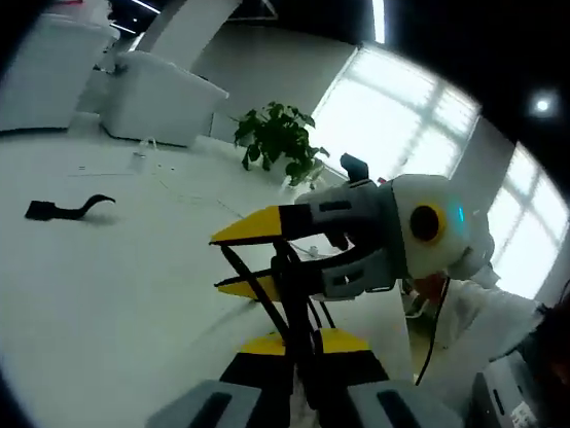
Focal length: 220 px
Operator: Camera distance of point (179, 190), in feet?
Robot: 1.2 ft
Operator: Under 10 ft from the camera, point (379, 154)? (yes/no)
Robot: Yes
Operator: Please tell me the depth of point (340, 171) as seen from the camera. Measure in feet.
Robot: 8.0 ft
